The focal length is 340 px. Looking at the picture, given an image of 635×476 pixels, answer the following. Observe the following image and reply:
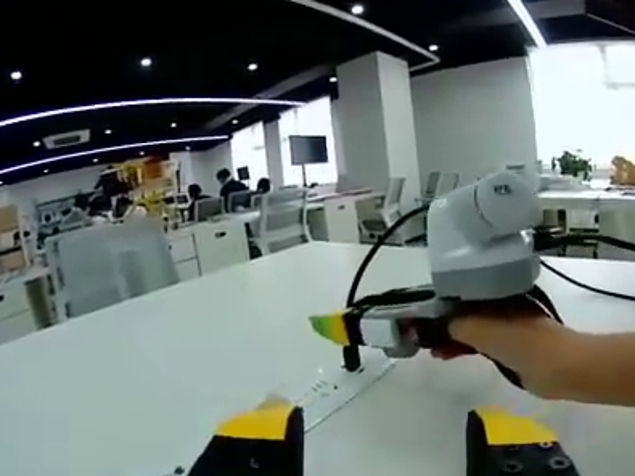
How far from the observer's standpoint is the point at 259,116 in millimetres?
5888

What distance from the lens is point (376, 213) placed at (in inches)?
139.15

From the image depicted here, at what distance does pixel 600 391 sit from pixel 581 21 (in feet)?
14.881

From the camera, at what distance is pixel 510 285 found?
0.174m

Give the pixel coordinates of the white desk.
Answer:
(63,414)

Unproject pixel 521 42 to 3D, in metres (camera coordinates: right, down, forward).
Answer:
(2.641, -2.740, 3.445)

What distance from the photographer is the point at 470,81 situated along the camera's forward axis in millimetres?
4306

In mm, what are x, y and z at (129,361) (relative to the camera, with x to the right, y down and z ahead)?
(-270, 164, 399)

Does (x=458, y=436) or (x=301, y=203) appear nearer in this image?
(x=458, y=436)

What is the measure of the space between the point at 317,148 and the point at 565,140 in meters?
3.230

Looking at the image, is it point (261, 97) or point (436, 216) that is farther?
point (261, 97)

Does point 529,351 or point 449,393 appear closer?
point 529,351

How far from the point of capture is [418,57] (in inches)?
172.52

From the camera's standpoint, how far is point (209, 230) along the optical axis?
2.198 metres

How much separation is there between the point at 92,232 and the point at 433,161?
16.302 ft

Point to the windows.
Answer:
[585,110]

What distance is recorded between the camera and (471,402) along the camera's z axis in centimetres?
23.7

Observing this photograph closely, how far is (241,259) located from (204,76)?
11.525 feet

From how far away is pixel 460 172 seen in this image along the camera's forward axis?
15.552 ft
